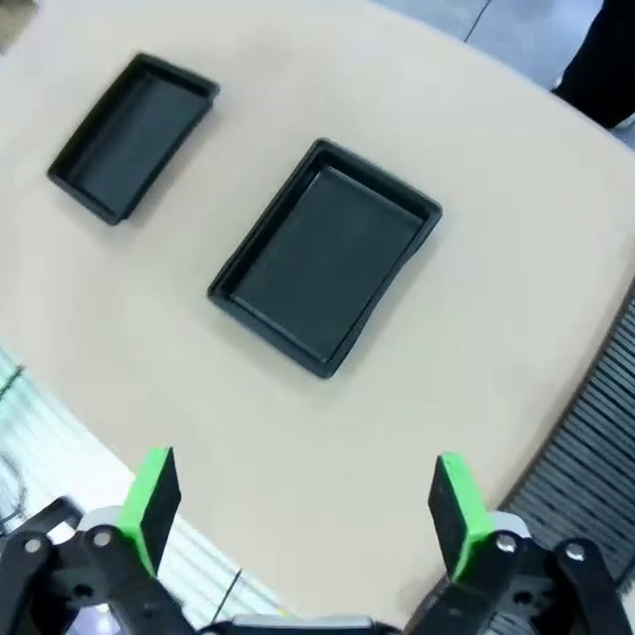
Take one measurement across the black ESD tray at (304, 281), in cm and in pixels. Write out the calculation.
Actual size ≈ 18.6 cm
Opposite edges: (266, 339), (380, 170)
Apparent size = sqrt((380 - 266)^2 + (339 - 170)^2) = 204 px
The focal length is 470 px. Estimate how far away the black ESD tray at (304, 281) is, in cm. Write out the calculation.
Distance = focal length * actual size / apparent size = 470 * 18.6 / 204 = 42.9 cm
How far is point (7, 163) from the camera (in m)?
0.540
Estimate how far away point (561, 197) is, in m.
0.407
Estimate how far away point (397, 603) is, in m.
0.398
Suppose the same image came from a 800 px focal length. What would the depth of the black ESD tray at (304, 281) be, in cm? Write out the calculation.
Distance = focal length * actual size / apparent size = 800 * 18.6 / 204 = 72.9 cm
